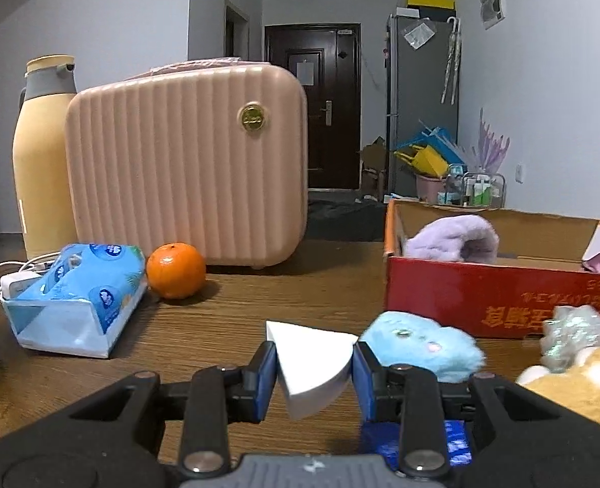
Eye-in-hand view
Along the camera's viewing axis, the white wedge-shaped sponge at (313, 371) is 13.1 centimetres out.
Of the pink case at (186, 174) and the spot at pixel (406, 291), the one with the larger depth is the pink case at (186, 174).
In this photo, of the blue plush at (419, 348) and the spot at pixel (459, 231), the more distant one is the spot at pixel (459, 231).
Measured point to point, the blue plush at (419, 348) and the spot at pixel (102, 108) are 41.8 centimetres apart.
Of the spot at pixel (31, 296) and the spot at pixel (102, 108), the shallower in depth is the spot at pixel (31, 296).
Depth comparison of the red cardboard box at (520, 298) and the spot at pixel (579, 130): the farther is the spot at pixel (579, 130).
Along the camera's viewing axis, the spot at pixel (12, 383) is 23.0 centimetres out.
